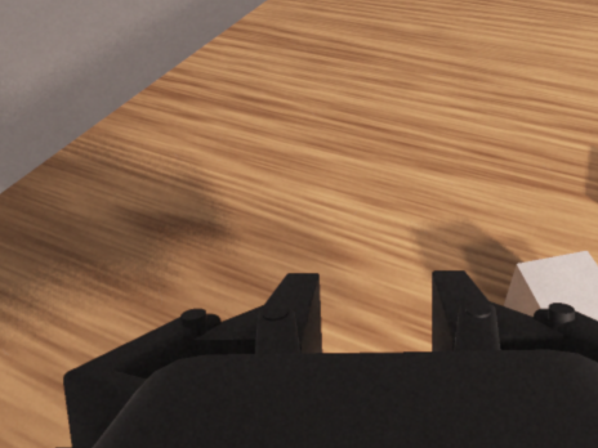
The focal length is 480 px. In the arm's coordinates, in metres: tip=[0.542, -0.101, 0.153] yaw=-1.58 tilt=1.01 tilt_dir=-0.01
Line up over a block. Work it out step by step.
Block: at (567, 286)
Where the gripper would land if lowered vertically: (376, 441)
Offset right in the image ≈ 0.073 m
Offset up in the image ≈ 0.043 m
Image right, in the arm's axes = (cos(yaw), sin(yaw)) = (cos(-1.58), sin(-1.58)) = (-0.009, -1.000)
Image up, in the arm's axes = (-sin(yaw), cos(yaw)) = (1.000, -0.009)
Move = offset right · image right + offset up · image up = 0.073 · (-0.009, -1.000) + 0.043 · (1.000, -0.009) = (0.042, -0.073) m
Goal = tip + move = (0.542, -0.101) + (0.042, -0.073) = (0.584, -0.174) m
Length of the move = √(0.042² + (-0.073)²) = 0.084 m
Lined up already (within 0.02 m)? 0.084 ≥ 0.02, so no
